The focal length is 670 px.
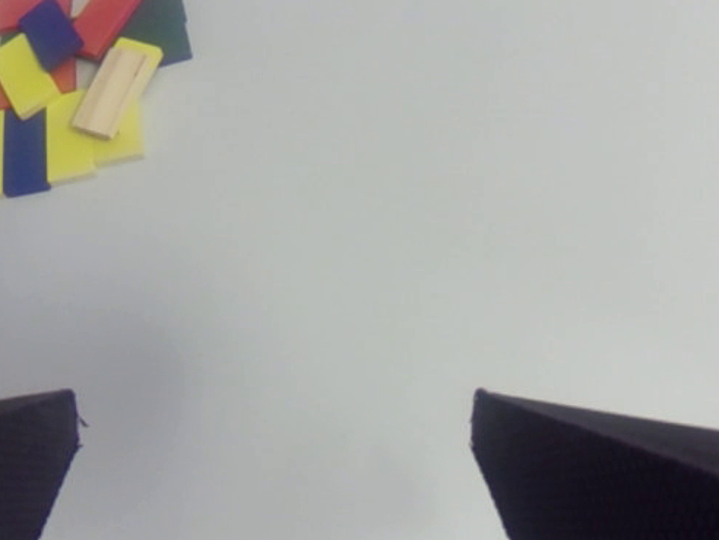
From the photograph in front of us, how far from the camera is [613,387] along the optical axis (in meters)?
0.247

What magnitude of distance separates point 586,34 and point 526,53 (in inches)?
1.41

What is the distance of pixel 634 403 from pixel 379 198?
0.131 meters

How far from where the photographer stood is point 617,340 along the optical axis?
0.252m

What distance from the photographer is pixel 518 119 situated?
0.276m

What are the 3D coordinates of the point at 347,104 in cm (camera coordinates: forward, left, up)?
(27.3, 0.5, 6.9)

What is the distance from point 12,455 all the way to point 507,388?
192mm

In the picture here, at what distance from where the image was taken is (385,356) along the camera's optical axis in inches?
9.67

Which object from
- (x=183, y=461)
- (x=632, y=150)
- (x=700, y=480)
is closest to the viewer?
(x=700, y=480)

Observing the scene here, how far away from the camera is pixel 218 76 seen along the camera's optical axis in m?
0.275

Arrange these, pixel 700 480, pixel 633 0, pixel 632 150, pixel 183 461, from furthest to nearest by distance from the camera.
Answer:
pixel 633 0 > pixel 632 150 > pixel 183 461 > pixel 700 480

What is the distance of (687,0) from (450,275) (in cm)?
20.6

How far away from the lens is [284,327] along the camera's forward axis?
0.247 meters

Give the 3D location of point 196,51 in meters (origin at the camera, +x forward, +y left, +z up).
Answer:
(0.278, 0.071, 0.096)

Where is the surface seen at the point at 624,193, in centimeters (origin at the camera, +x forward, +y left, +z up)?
(26.9, -11.4, 3.1)

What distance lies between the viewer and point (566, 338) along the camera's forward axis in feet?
0.823

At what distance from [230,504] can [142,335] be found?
7.1cm

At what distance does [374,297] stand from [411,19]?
0.129 meters

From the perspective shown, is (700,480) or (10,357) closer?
(700,480)

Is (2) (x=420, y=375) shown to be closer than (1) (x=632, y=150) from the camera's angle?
Yes

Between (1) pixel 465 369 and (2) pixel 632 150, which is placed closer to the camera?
(1) pixel 465 369

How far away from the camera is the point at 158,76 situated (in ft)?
0.897

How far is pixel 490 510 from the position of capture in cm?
23.2
